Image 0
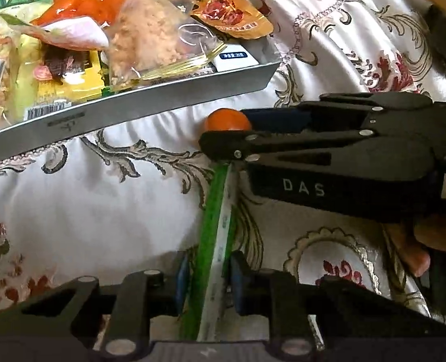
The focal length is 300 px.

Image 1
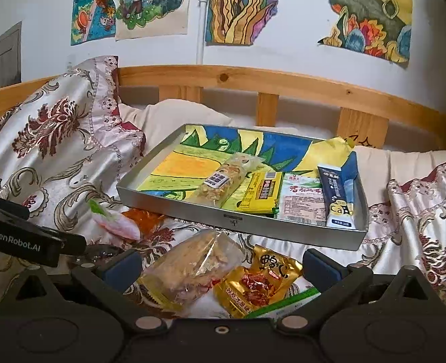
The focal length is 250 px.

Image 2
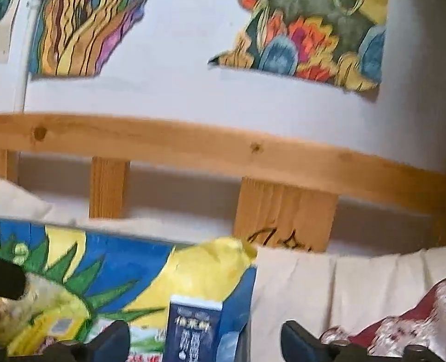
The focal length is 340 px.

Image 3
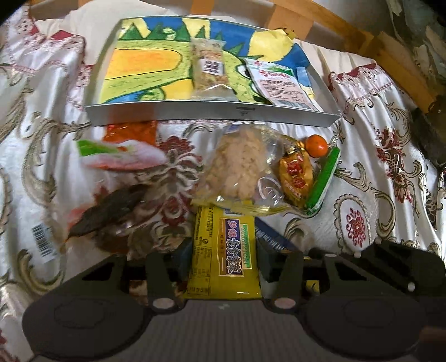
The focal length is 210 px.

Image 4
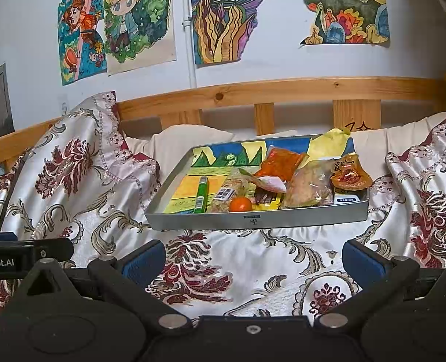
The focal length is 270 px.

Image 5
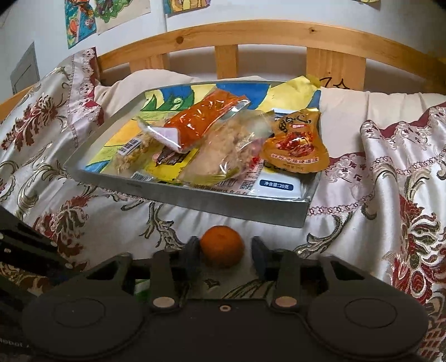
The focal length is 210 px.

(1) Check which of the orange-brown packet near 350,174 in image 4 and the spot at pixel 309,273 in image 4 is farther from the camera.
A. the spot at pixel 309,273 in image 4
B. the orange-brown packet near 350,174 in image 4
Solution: B
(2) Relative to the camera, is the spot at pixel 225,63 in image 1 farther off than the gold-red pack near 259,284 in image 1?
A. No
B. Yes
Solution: B
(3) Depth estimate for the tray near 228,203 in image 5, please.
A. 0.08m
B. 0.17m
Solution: B
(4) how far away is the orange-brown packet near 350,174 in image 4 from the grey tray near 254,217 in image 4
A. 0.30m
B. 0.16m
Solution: B
